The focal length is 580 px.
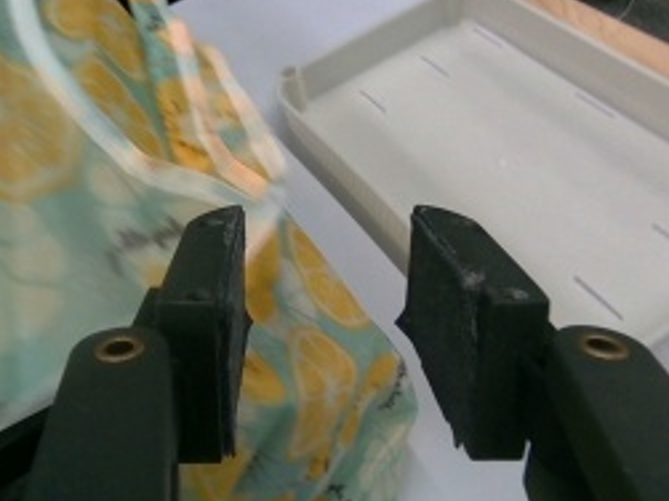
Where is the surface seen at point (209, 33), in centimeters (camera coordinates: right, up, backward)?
(-12.9, 22.3, -58.1)

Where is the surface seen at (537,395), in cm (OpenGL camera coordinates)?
(2.6, -1.9, -7.6)

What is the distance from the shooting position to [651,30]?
4.996 feet

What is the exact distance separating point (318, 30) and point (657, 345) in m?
0.401

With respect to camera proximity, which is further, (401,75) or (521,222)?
(401,75)

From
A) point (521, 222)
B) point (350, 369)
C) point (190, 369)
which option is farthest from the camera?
point (521, 222)

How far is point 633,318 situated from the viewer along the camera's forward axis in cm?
33.9

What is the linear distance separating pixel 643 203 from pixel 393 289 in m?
0.169

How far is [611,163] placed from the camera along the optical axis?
40.5 cm

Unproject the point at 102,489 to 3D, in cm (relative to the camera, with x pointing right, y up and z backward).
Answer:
(-2.0, -2.1, -5.0)

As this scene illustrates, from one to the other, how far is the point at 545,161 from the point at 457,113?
79 mm

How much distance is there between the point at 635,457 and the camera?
56mm

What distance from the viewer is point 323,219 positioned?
0.417 m

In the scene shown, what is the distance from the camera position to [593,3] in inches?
63.64

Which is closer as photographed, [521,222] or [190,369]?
[190,369]

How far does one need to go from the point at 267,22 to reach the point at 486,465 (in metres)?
0.456

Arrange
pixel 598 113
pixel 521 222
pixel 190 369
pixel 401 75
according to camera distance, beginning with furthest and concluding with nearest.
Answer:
pixel 401 75 → pixel 598 113 → pixel 521 222 → pixel 190 369

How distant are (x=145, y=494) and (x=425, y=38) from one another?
0.516 metres

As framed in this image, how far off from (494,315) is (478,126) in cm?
39.2

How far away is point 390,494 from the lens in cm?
28.5

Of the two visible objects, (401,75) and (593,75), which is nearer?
(593,75)

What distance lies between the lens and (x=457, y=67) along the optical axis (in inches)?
19.15

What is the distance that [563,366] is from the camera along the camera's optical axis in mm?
70
